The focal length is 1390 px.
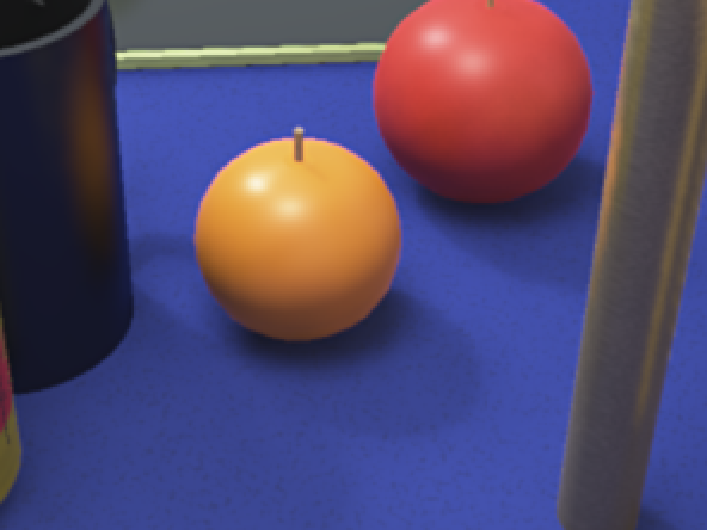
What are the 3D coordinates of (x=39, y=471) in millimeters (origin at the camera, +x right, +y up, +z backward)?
(-83, -55, -380)

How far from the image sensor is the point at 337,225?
1.277 ft

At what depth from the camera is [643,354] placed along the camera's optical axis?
1.057 feet

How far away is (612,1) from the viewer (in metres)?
0.607

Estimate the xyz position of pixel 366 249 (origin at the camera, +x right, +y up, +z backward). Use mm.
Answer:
(4, 4, -394)

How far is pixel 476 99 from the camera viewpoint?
1.431 ft

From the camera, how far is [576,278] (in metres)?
0.450

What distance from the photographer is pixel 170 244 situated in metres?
0.460

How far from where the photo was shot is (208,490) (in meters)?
0.375

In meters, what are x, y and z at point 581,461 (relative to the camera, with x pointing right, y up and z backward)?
(0.057, -0.049, -0.349)

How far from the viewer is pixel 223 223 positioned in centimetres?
39.5

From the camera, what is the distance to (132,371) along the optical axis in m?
0.411

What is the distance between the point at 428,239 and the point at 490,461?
0.334ft
